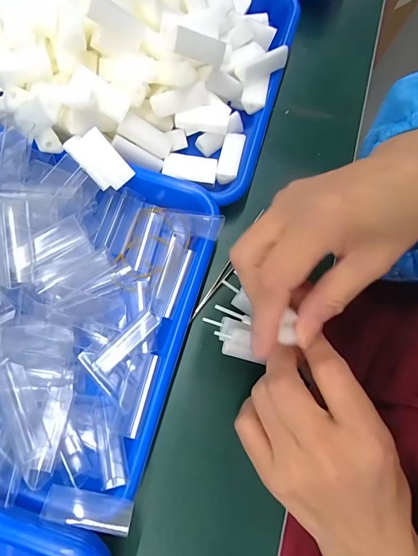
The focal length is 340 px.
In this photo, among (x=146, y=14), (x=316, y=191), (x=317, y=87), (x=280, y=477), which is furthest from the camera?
(x=317, y=87)

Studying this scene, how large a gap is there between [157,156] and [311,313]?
7.22 inches

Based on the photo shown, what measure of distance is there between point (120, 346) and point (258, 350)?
0.379 ft

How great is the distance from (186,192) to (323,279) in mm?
133

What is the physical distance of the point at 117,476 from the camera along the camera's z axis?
22.8 cm

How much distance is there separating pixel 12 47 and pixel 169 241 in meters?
0.184

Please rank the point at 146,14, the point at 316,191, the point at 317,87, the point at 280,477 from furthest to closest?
the point at 317,87 → the point at 146,14 → the point at 280,477 → the point at 316,191

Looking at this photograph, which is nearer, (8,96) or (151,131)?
(8,96)

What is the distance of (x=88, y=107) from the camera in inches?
9.37

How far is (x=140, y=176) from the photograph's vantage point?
0.274 meters

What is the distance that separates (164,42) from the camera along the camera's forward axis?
0.266m

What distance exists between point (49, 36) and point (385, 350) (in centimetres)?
36.9

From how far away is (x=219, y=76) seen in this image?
27.7 cm

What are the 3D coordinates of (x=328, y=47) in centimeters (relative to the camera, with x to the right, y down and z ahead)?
(12.4, -24.5, 35.9)

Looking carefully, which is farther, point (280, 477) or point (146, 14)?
point (146, 14)

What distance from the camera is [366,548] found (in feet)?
0.685

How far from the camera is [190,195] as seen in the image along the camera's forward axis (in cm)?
27.6

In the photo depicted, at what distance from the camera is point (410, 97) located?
22.4 cm

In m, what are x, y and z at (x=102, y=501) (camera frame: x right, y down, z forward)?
(-0.069, 0.142, 0.224)

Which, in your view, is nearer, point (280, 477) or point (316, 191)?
point (316, 191)

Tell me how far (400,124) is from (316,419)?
0.626 ft

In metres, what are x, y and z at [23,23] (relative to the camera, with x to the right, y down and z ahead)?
(-0.134, -0.185, 0.225)

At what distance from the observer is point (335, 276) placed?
7.78 inches
